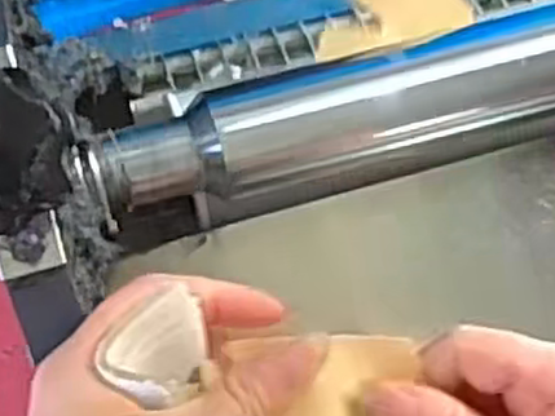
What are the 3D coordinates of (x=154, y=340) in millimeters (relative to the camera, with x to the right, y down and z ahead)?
(-37, 40, 286)

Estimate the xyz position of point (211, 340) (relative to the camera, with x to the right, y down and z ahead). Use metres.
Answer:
(-0.021, 0.042, 0.302)

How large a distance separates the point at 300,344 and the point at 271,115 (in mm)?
95

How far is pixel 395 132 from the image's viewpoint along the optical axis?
0.368 m

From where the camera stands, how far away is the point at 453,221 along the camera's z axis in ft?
1.528

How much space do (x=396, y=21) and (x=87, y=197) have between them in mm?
146

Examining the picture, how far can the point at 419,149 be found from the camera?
380 millimetres

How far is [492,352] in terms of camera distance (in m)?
0.293

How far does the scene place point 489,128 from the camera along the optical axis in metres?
0.384

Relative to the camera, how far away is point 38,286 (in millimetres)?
286

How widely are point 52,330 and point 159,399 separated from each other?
0.145 ft

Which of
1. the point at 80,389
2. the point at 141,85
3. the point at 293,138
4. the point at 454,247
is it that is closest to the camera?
the point at 80,389

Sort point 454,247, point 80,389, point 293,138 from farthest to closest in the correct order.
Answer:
point 454,247, point 293,138, point 80,389

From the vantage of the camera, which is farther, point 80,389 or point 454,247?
point 454,247

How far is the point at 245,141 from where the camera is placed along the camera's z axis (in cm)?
34.3

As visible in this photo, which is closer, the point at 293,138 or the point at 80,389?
the point at 80,389

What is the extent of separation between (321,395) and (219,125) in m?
0.104

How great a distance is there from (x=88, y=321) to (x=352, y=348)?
0.084 m

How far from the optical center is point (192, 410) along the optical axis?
0.890ft

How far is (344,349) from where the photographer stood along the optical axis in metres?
0.302

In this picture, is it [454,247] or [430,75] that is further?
[454,247]

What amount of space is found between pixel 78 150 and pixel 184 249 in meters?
0.069

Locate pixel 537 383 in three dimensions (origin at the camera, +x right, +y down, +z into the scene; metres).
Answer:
(0.077, 0.052, 0.285)
